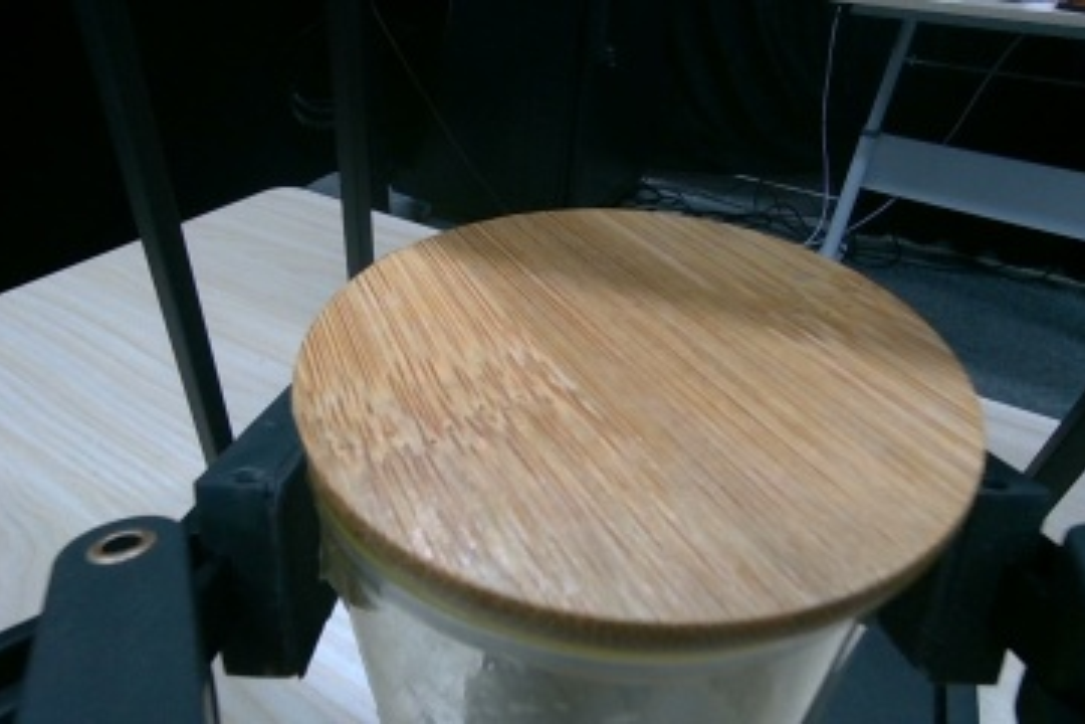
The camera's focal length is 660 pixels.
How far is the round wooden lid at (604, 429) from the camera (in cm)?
6.6
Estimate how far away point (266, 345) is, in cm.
38.9
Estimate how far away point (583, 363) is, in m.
0.074
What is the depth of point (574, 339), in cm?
7.8
